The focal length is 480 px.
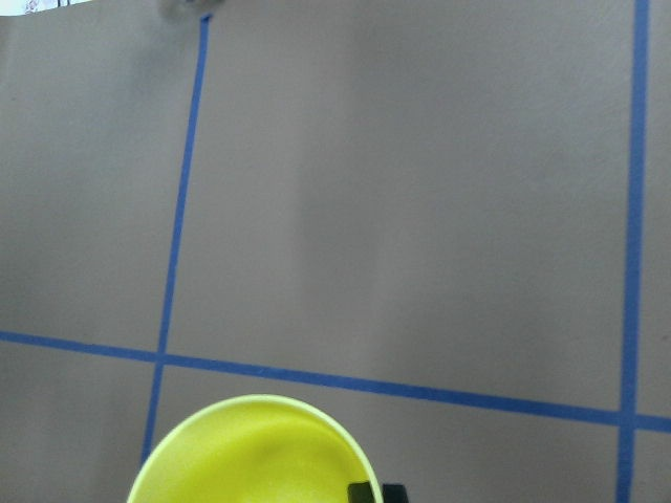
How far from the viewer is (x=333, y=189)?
436 millimetres

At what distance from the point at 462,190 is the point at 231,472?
0.934 ft

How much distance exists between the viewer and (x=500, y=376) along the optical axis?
0.365 m

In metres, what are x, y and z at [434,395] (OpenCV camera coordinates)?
(0.077, 0.114, 0.379)

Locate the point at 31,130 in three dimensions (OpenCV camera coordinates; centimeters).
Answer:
(-36.6, -14.4, 58.1)

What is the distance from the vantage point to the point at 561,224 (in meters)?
0.369

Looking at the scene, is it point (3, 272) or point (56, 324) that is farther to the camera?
point (3, 272)

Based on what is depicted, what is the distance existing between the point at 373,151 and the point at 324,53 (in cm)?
11.4

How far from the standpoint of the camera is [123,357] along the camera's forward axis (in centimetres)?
48.1

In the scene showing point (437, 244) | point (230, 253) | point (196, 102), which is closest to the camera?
point (437, 244)

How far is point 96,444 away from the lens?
1.555 feet

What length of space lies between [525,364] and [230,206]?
29.6cm

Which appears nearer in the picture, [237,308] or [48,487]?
[237,308]

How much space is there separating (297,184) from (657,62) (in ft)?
0.996

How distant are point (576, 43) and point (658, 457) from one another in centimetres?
31.3

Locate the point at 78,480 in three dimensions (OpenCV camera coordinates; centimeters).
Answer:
(-25.4, 22.7, 47.4)

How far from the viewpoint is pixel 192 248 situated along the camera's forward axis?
476 mm

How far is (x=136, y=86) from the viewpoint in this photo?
0.536 metres

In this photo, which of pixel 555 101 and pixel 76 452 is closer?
pixel 555 101

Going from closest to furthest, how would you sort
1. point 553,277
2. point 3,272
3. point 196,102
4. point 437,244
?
point 553,277 → point 437,244 → point 196,102 → point 3,272

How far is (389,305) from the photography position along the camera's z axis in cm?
40.3

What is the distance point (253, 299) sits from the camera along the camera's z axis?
0.445 m

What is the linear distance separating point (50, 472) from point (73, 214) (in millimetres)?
269
